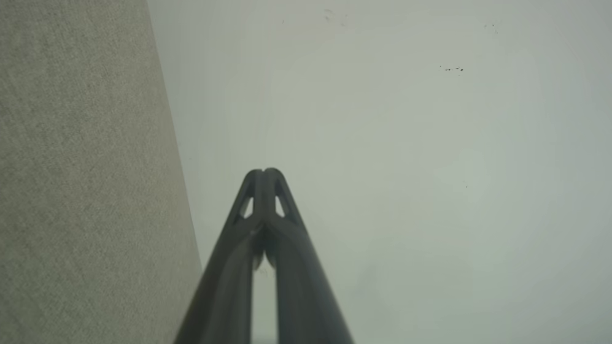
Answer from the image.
Guess how far the surface at (54, 52) is from the lens. about 16.3 centimetres
Looking at this photo, what's the depth of the surface at (413, 19)? about 53.3 centimetres
In terms of depth, which comes first from the camera: the surface at (576, 259) or the surface at (170, 221)? the surface at (170, 221)
the surface at (72, 43) further from lens than the surface at (566, 60) nope
How much distance separates the camera from the surface at (570, 51)? about 59.1 centimetres
